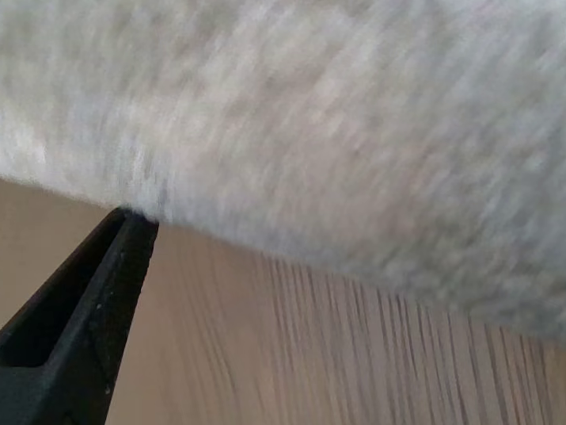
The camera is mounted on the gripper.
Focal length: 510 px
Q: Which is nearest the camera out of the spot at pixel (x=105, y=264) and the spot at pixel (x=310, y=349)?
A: the spot at pixel (x=105, y=264)
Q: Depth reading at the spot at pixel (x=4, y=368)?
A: 0.073m
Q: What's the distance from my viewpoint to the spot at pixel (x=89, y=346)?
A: 0.083m
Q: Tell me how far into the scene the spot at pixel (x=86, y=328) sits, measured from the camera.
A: 0.083m
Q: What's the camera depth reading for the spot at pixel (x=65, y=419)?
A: 0.075m
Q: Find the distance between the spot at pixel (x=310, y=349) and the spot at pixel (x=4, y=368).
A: 0.185m
